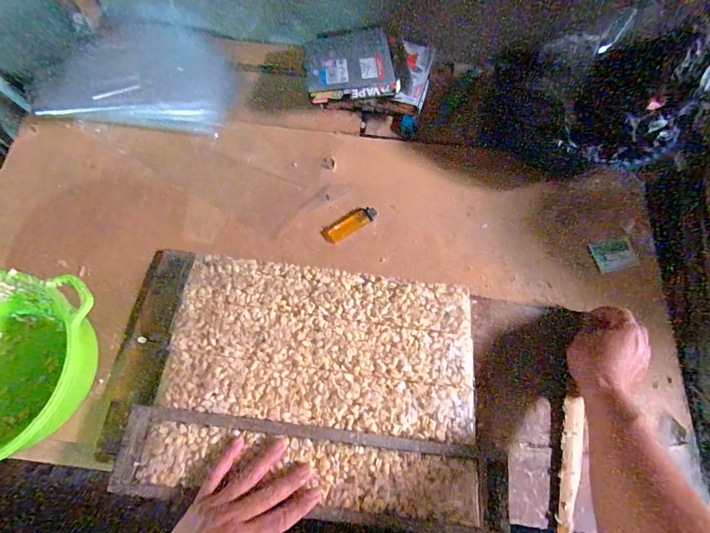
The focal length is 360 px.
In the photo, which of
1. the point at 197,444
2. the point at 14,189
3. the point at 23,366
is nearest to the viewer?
the point at 197,444

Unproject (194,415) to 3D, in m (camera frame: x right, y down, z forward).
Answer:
(-0.182, 0.169, 0.413)

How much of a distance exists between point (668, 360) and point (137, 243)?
2.521ft

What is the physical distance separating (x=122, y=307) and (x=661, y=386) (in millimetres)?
736

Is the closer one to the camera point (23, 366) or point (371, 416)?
point (371, 416)

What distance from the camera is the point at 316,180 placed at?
1.893 feet

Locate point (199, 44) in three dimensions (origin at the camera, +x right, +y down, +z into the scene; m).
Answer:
(-0.282, -0.402, 0.661)

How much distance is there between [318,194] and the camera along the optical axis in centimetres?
56.6

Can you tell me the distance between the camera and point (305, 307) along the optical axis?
461mm

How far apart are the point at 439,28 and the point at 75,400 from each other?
2.499 ft

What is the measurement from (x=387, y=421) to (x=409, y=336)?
101 mm

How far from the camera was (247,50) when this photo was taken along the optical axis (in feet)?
2.224

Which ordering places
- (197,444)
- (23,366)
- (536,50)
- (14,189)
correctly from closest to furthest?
(197,444) < (23,366) < (14,189) < (536,50)

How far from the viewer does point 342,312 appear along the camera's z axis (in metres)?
0.460

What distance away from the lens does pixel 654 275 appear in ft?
1.757

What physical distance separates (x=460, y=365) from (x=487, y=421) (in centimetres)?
8.1

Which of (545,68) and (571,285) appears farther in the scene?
(545,68)

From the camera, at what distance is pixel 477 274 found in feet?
1.745

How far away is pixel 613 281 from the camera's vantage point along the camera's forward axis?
0.535 metres

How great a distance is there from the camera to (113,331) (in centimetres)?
49.0

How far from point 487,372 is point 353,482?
214 mm

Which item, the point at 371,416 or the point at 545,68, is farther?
the point at 545,68

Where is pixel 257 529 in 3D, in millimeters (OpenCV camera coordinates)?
(-92, 247, 343)
